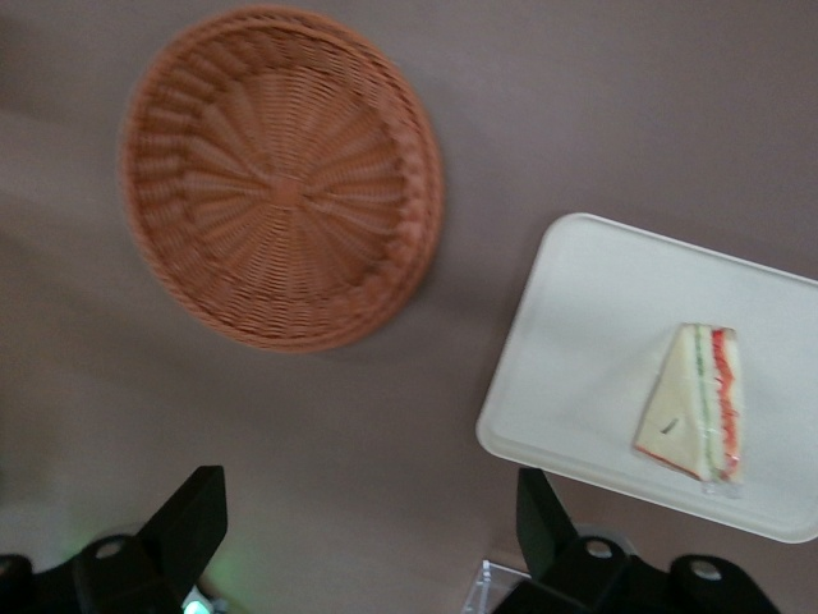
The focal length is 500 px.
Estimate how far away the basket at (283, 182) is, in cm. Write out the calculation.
Real span ≈ 28.7 cm
Edge pixels: (123, 179), (441, 179)
Apparent span = 441 - 123 = 318 px
Depth = focal length * real span / apparent span = 500 * 28.7 / 318 = 45.1 cm
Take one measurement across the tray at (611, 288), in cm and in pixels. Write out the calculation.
Real span ≈ 26.7 cm
Edge pixels: (642, 498), (715, 253)
Apparent span = sqrt((715 - 642)^2 + (498 - 253)^2) = 256 px
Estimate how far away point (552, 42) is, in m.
0.422
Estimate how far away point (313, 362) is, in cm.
53.4
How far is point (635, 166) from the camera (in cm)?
44.2
